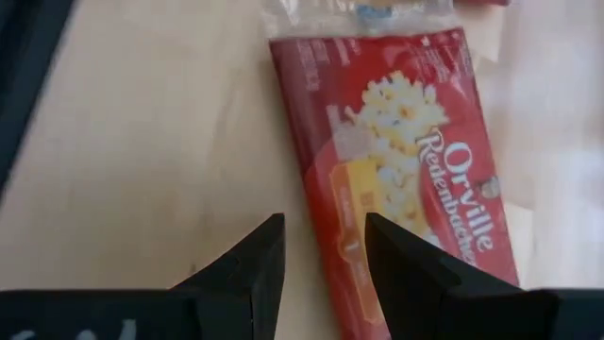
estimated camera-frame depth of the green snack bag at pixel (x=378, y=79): No green snack bag visible.
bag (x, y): (x=406, y=179)
